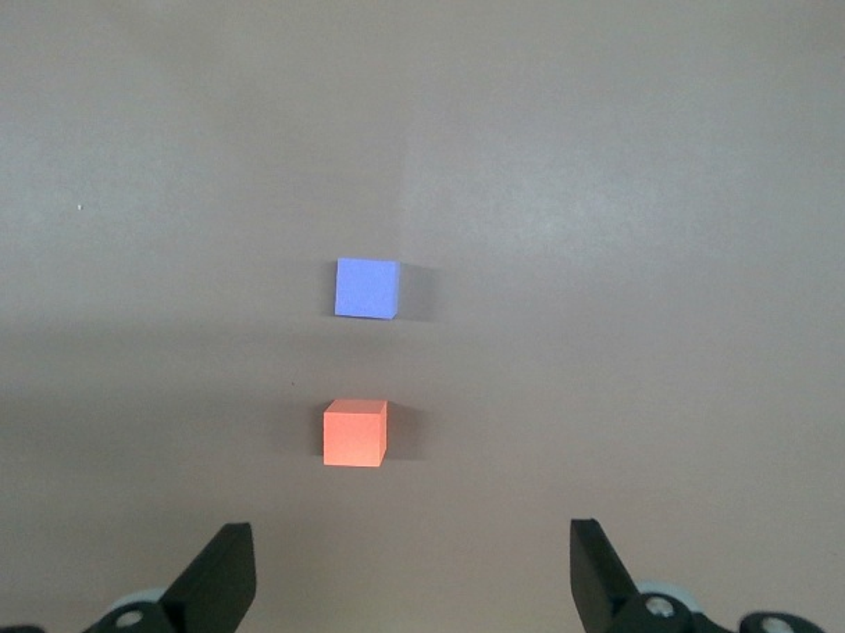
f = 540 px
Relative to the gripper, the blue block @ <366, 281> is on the left.
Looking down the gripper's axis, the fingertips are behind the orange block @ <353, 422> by 0.41 metres.
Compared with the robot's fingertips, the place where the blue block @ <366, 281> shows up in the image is higher.
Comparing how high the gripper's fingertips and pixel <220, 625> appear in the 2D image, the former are higher.
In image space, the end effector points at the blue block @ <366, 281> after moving up.
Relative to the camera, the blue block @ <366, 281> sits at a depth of 0.56 metres.
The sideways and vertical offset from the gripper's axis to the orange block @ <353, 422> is 0.09 metres left and 0.08 metres down.
